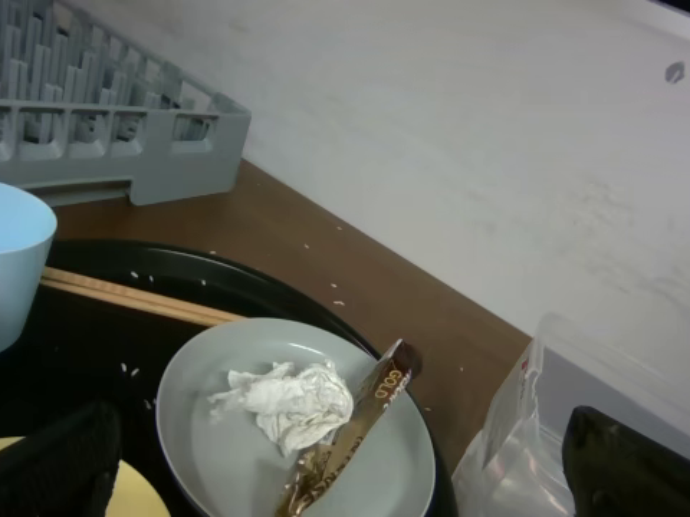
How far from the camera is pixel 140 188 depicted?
47.0 centimetres

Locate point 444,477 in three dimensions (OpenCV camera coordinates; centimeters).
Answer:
(6.7, 14.8, 31.5)

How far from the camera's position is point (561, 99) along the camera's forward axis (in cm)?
53.3

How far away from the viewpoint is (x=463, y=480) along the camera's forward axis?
1.106 ft

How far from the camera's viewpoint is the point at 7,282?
0.24m

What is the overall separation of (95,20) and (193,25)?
0.448 ft

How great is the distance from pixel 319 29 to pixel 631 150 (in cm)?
41.4

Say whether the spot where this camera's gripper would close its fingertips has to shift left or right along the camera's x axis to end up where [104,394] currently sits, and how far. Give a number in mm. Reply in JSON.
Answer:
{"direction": "left", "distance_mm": 147}

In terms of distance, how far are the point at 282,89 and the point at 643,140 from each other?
0.46m

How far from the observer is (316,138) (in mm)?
669

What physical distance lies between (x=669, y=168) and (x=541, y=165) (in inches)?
5.11

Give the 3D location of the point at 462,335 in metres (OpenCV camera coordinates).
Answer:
(0.135, 0.089, 0.540)

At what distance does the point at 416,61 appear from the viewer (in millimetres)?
586

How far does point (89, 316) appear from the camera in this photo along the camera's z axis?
12.96 inches

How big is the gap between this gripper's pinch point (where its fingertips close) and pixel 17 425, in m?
0.24

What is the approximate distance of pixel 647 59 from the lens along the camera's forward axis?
1.611ft

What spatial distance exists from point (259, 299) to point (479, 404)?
230mm

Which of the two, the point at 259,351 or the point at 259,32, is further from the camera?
the point at 259,32

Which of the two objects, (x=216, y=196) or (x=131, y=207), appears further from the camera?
(x=216, y=196)

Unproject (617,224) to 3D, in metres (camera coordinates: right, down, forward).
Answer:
(0.317, -0.039, 0.543)

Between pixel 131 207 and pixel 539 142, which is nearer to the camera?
pixel 131 207

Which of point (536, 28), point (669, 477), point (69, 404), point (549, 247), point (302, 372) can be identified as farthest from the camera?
point (549, 247)

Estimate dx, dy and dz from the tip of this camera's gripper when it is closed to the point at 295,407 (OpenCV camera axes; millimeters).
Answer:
(-34, 71, 236)

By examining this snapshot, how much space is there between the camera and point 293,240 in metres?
0.56

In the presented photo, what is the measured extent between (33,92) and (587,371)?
67.3cm

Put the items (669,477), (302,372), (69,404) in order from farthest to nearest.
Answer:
(302,372) > (69,404) > (669,477)

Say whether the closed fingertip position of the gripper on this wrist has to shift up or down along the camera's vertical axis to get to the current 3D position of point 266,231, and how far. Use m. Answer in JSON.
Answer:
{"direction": "up", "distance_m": 0.066}
